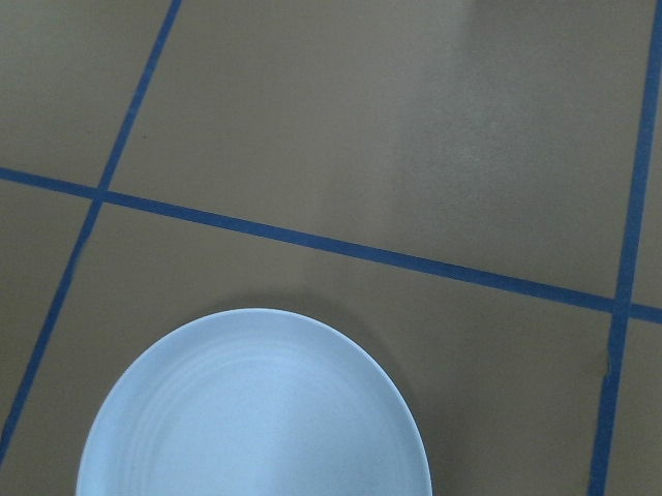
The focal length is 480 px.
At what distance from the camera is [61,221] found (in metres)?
0.393

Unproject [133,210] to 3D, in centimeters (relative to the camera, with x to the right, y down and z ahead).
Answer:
(-16.0, -2.9, 38.6)

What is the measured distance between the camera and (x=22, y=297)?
382 mm

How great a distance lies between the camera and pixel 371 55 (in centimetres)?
38.9

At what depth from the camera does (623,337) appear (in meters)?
0.312

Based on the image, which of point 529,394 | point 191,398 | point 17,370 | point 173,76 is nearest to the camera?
point 529,394

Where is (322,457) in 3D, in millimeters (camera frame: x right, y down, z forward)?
(-7, 140, 317)

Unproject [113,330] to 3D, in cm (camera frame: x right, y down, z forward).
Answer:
(-16.7, 6.4, 36.4)

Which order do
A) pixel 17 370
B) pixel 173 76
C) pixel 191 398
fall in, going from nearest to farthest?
pixel 191 398 < pixel 17 370 < pixel 173 76

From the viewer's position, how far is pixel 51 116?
42.0cm

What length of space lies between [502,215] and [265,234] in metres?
0.175

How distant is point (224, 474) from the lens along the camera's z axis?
0.322m

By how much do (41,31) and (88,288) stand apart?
10.21 inches

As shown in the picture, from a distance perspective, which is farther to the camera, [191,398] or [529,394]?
[191,398]

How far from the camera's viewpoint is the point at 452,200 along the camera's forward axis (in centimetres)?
35.0

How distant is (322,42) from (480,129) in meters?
0.150

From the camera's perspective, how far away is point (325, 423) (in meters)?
0.321

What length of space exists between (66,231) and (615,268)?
41.5cm

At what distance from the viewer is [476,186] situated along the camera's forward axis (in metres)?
0.350

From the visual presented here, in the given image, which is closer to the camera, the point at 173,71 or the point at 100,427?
the point at 100,427

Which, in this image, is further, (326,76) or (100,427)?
(326,76)

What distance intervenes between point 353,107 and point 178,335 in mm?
216

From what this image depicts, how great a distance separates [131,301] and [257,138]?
0.160 metres
